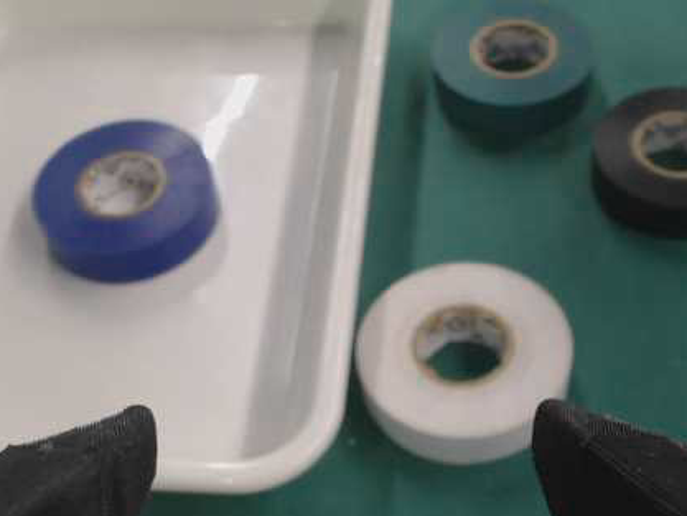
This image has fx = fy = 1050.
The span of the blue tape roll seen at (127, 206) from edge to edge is 0.07 m.
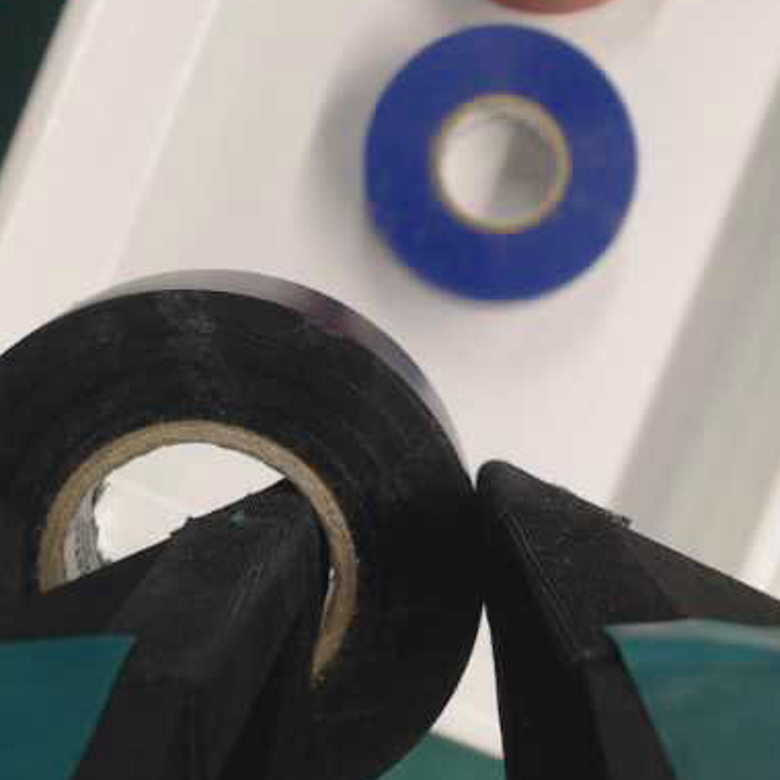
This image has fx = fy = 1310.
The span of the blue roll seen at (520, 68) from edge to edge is 0.07 m.
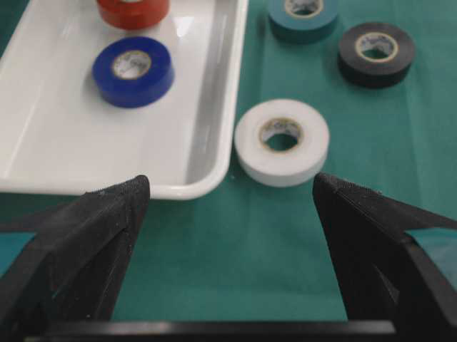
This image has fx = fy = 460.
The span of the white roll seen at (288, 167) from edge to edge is 0.07 m.
